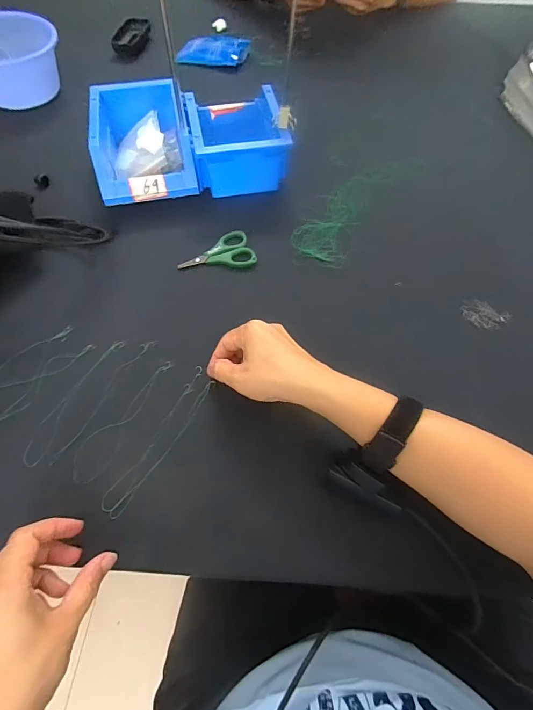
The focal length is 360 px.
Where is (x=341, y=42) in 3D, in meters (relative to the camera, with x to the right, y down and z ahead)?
(0.165, -0.688, 0.793)

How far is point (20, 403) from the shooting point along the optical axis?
0.370m

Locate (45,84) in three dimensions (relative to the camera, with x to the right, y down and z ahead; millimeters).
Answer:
(-382, -467, 623)

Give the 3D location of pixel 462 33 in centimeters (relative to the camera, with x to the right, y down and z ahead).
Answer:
(42.6, -69.9, 78.3)

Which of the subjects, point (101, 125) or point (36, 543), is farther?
point (101, 125)

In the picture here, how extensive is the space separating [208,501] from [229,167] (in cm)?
41.9

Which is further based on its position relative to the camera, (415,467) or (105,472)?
(105,472)

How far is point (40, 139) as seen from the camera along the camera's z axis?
1.906ft

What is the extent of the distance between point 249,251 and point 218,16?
66.7 cm

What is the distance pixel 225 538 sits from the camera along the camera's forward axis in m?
0.350

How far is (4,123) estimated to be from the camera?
1.959ft

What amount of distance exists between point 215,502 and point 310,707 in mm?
182

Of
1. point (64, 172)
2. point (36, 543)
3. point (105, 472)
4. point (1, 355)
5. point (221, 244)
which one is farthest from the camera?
point (64, 172)

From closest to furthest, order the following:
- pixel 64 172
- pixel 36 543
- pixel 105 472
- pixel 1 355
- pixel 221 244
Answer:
pixel 36 543
pixel 105 472
pixel 1 355
pixel 221 244
pixel 64 172

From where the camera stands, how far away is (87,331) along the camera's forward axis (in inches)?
16.32

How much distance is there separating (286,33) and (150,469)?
2.989 ft

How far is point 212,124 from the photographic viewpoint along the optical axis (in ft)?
1.873

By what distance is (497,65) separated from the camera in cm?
77.3

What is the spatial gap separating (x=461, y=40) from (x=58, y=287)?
38.13 inches

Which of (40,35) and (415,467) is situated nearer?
(415,467)

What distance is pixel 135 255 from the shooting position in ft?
1.577

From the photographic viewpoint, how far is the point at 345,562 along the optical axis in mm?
334

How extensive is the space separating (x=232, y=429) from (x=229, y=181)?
1.125ft
